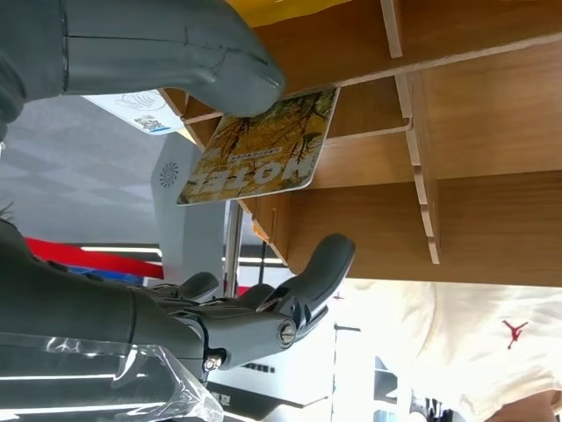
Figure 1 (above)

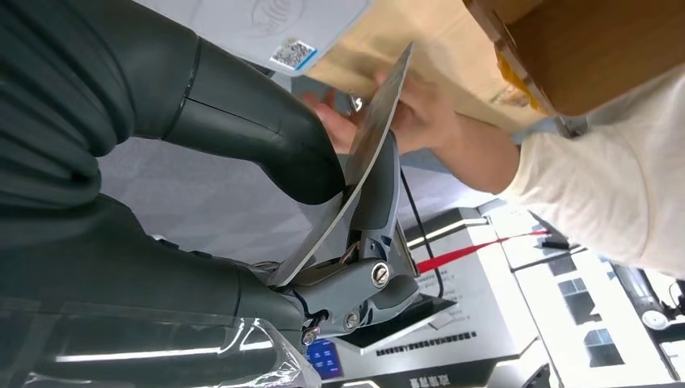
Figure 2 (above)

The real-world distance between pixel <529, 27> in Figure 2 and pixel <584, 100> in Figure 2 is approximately 4.9 cm.
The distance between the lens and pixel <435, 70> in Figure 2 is 32.9 cm.
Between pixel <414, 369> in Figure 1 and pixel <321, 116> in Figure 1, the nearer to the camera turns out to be pixel <321, 116> in Figure 1.
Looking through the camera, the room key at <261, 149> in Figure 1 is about 13.3 cm away.
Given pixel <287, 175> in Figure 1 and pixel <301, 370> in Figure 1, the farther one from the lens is pixel <301, 370> in Figure 1.
